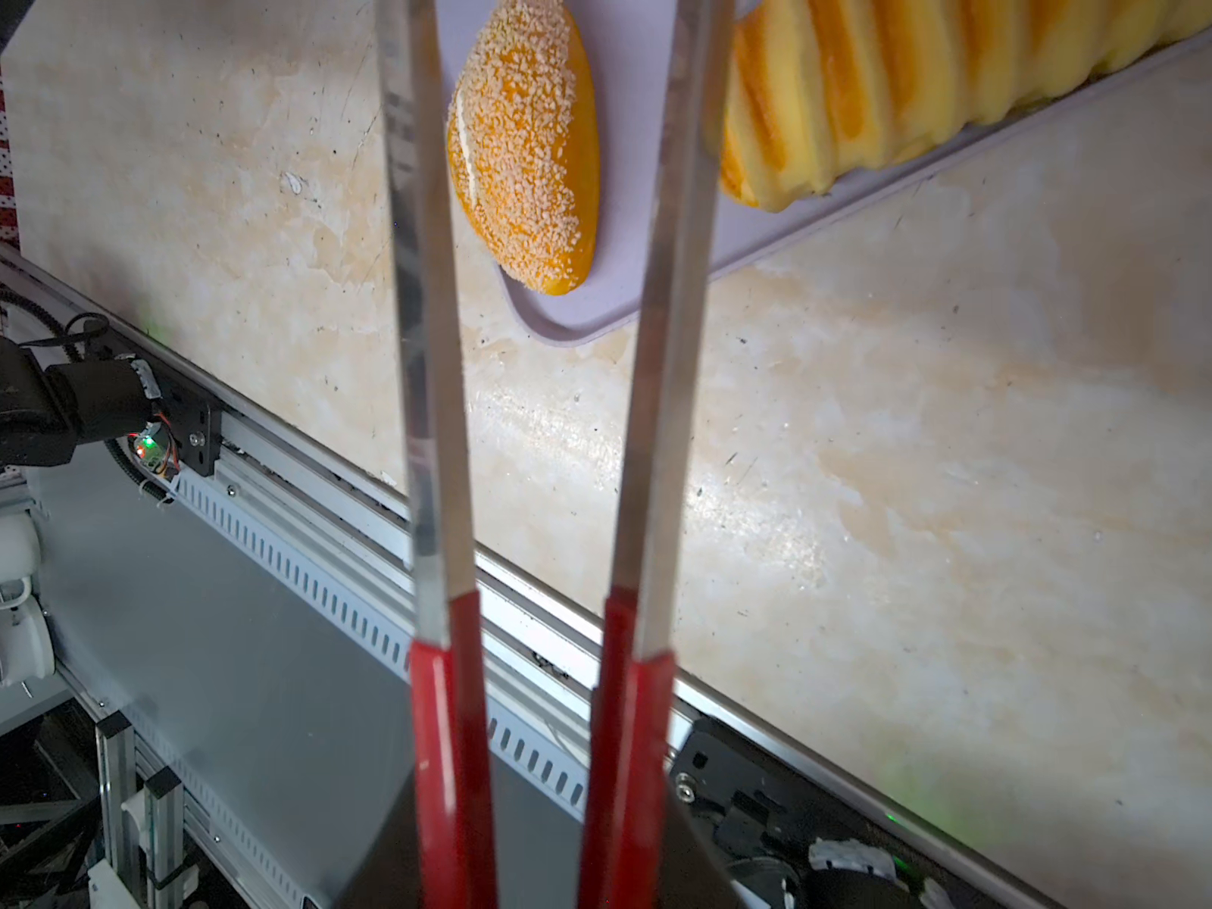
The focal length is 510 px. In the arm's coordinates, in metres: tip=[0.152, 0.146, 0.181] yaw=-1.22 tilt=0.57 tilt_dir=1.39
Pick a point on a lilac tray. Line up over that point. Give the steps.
Lilac tray: at (632, 54)
Going straight down, the gripper lands at: (704, 492)
Offset right in the image ≈ -0.037 m
Offset up in the image ≈ 0.179 m
Image right, in the arm's axes = (cos(yaw), sin(yaw)) = (cos(-1.22), sin(-1.22)) = (0.344, -0.939)
Image up, in the arm's axes = (-sin(yaw), cos(yaw)) = (0.939, 0.344)
Move = offset right × image right + offset up × image up = -0.037 × (0.344, -0.939) + 0.179 × (0.939, 0.344) = (0.155, 0.096) m
Goal = tip + move = (0.152, 0.146) + (0.155, 0.096) = (0.307, 0.242) m
Distance to move = √(0.155² + 0.096²) = 0.182 m
Lined up before moving (within 0.02 m)? 0.182 ≥ 0.02, so no
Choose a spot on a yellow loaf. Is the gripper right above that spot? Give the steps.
Yellow loaf: at (860, 80)
Going straight down, the gripper lands at: (704, 492)
Offset right in the image ≈ 0.047 m
Offset up in the image ≈ 0.139 m
Image right, in the arm's axes = (cos(yaw), sin(yaw)) = (cos(-1.22), sin(-1.22)) = (0.344, -0.939)
Image up, in the arm's axes = (-sin(yaw), cos(yaw)) = (0.939, 0.344)
Move = offset right × image right + offset up × image up = 0.047 × (0.344, -0.939) + 0.139 × (0.939, 0.344) = (0.147, 0.004) m
Goal = tip + move = (0.152, 0.146) + (0.147, 0.004) = (0.299, 0.150) m
Distance to move = √(0.147² + 0.004²) = 0.147 m
Lined up (within 0.02 m)? 0.147 ≥ 0.02, so no
